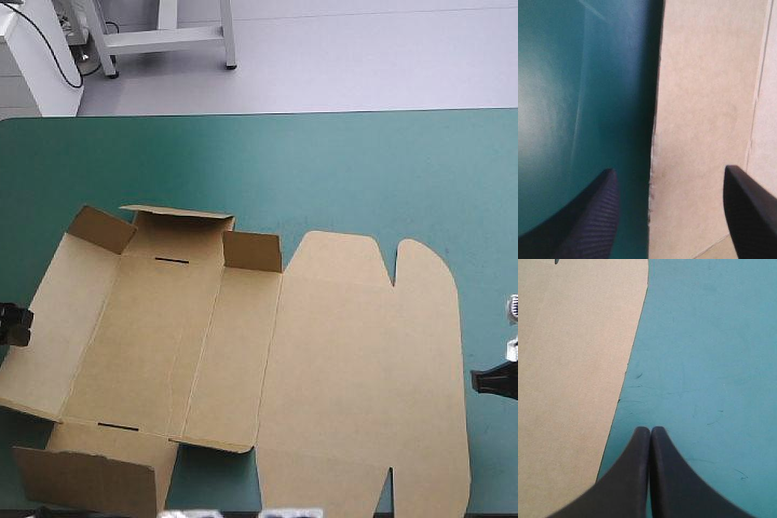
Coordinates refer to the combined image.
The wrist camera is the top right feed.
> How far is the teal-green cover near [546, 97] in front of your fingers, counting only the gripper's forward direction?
Approximately 7.1 cm.
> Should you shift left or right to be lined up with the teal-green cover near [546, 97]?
I'd say left.
